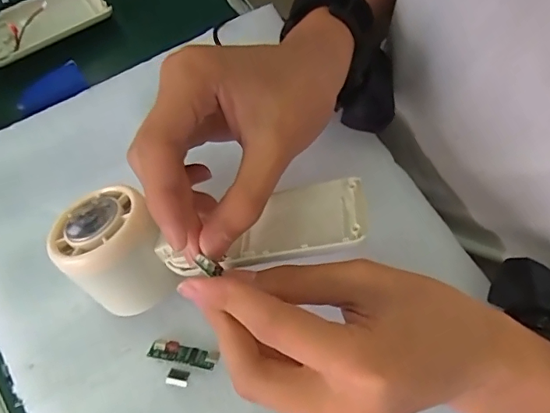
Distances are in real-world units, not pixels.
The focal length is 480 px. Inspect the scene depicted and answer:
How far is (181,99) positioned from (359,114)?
5.57 inches

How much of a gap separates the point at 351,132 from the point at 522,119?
0.104 m

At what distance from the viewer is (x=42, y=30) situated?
36.3 centimetres

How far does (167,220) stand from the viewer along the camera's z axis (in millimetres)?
205

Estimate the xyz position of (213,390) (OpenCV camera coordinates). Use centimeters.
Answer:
(-3.5, 10.5, 27.5)

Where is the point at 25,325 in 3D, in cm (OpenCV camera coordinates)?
(-15.1, 7.2, 29.1)

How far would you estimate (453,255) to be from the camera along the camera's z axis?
0.355m

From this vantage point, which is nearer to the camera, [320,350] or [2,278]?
[320,350]

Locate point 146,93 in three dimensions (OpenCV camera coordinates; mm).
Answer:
(-98, -86, 366)

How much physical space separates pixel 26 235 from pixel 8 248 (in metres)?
0.013

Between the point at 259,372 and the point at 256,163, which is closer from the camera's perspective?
the point at 259,372

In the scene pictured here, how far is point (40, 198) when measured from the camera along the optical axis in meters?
0.329

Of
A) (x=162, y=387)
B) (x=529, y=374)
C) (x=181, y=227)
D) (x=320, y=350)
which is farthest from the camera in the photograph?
(x=162, y=387)

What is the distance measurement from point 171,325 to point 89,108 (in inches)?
6.80

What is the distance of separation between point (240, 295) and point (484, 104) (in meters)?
0.166

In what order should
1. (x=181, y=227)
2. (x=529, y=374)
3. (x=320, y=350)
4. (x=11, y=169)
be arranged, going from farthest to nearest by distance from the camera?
(x=11, y=169) > (x=529, y=374) > (x=181, y=227) > (x=320, y=350)

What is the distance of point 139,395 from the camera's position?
0.275m

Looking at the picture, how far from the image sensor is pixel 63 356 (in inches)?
11.20

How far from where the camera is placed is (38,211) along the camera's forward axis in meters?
0.325

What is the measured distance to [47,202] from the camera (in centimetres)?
32.8

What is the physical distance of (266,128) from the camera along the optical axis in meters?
0.225

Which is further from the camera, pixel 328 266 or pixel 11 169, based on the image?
pixel 11 169

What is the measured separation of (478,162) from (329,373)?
17.1 cm
